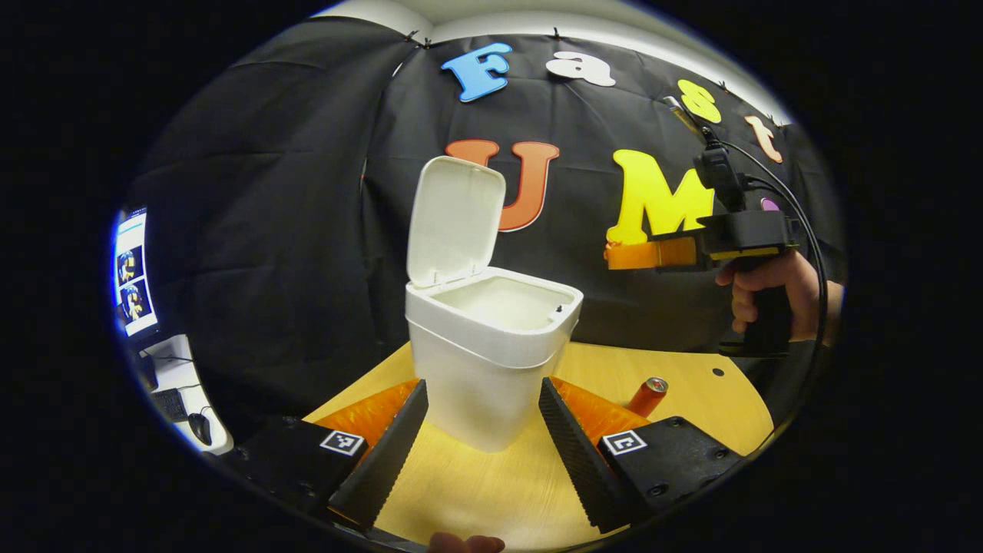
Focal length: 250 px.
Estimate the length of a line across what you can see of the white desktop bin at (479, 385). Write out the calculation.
Physical span ≈ 20.2 cm
Edge pixels: (406, 300), (579, 310)
Span in pixels = √((579 − 406)² + (310 − 300)²) = 173 px
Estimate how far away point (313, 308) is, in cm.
58.3
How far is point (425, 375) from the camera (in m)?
0.300
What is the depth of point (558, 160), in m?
0.549
